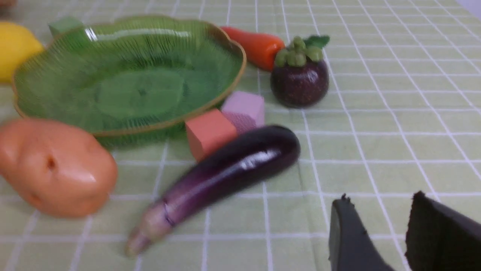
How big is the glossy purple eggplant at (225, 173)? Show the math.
Physical size ~ 14.9 cm
Opposite edges: (138, 224), (294, 134)
Apparent size = sqrt((294 - 138)**2 + (224 - 134)**2) = 180 px
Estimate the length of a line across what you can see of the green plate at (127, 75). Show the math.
Physical size ~ 23.8 cm
Opposite edges: (14, 101), (245, 59)
Apparent size = sqrt((245 - 14)**2 + (101 - 59)**2) = 235 px
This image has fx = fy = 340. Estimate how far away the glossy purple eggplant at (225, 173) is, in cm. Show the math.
Depth = focal length * physical size / apparent size = 340 * 14.9 / 180 = 28.1 cm
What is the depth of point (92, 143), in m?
0.267
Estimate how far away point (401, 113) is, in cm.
37.9
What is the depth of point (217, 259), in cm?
24.9
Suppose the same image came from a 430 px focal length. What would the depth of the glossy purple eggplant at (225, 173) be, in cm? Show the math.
Depth = focal length * physical size / apparent size = 430 * 14.9 / 180 = 35.6 cm
